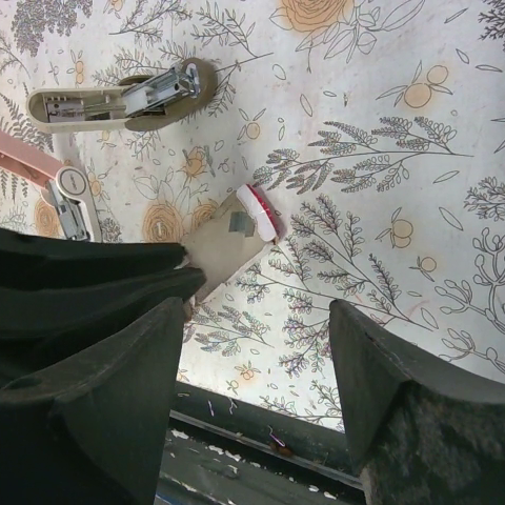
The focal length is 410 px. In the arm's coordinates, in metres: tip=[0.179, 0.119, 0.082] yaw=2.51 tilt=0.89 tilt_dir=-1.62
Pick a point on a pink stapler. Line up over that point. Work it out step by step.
Pink stapler: at (14, 154)
Going straight down, the gripper lands at: (344, 271)
Gap right in the image: about -0.221 m
Gap up in the image: about 0.068 m
Image right, in the arm's axes = (cos(yaw), sin(yaw)) = (cos(2.51), sin(2.51)) = (-0.807, 0.590)
Image up, in the arm's axes = (-sin(yaw), cos(yaw)) = (-0.590, -0.807)
Move = gap right * image right + gap up * image up = -0.221 * (-0.807, 0.590) + 0.068 * (-0.590, -0.807) = (0.138, -0.185) m
New position = tip + move = (0.179, 0.119) + (0.138, -0.185) = (0.317, -0.066) m
Length of the move = sqrt(0.138^2 + (-0.185)^2) = 0.231 m
Lined up before the move (within 0.02 m)? 0.231 >= 0.02, so no
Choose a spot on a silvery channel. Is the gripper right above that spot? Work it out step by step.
Silvery channel: at (161, 91)
Going straight down, the gripper lands at: (344, 271)
Gap right in the image: about -0.111 m
Gap up in the image: about 0.101 m
Image right, in the arm's axes = (cos(yaw), sin(yaw)) = (cos(2.51), sin(2.51)) = (-0.807, 0.590)
Image up, in the arm's axes = (-sin(yaw), cos(yaw)) = (-0.590, -0.807)
Move = gap right * image right + gap up * image up = -0.111 * (-0.807, 0.590) + 0.101 * (-0.590, -0.807) = (0.030, -0.147) m
New position = tip + move = (0.179, 0.119) + (0.030, -0.147) = (0.209, -0.028) m
Length of the move = sqrt(0.030^2 + (-0.147)^2) = 0.150 m
Lined up (within 0.02 m)? 0.150 >= 0.02, so no
